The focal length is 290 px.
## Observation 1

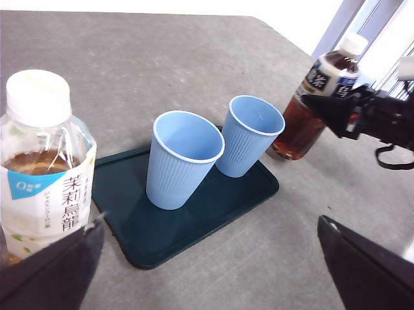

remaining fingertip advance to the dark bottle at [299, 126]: 353 mm
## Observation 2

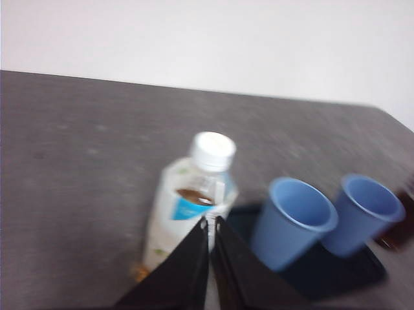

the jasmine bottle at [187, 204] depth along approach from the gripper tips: 90 mm
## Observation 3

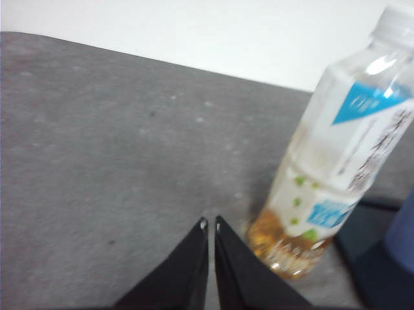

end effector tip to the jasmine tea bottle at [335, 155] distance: 108 mm
